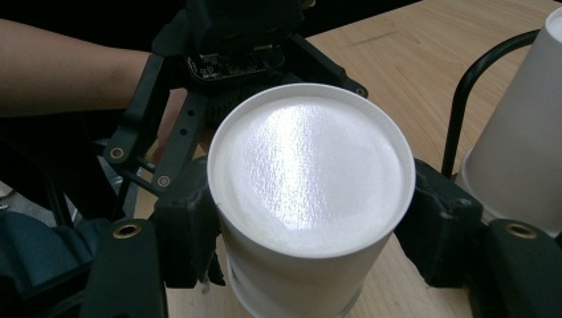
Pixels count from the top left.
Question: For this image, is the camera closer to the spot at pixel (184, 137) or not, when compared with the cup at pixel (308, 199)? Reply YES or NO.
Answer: NO

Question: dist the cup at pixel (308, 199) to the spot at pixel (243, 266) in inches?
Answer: about 1.1 in

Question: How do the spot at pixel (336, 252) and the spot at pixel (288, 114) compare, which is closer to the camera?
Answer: the spot at pixel (336, 252)

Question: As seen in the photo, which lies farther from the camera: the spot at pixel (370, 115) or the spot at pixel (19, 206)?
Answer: the spot at pixel (19, 206)

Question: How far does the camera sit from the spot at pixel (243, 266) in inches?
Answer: about 3.2 in

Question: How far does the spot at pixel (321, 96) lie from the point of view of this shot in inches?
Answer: about 3.7 in

